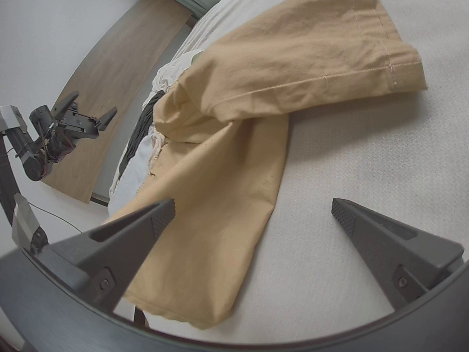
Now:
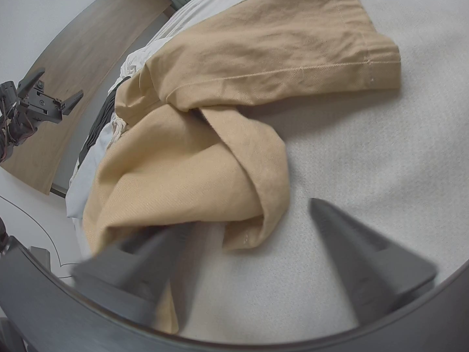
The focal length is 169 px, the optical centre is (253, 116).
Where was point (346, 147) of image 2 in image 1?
[378, 160]
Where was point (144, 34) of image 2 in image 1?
[170, 46]
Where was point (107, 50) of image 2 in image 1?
[136, 64]
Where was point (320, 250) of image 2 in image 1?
[354, 255]
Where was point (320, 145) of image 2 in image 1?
[354, 158]
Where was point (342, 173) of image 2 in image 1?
[375, 185]
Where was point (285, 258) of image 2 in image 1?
[322, 263]
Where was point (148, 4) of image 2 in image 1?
[170, 17]
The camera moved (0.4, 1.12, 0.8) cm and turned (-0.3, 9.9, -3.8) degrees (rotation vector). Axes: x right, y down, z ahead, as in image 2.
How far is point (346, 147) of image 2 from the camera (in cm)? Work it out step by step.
In image 1: (378, 160)
Lens distortion: too large to triangulate
Depth by eye: about 8.1 cm
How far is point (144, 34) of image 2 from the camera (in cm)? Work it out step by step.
In image 1: (170, 46)
Lens distortion: too large to triangulate
Depth by eye: about 100.4 cm
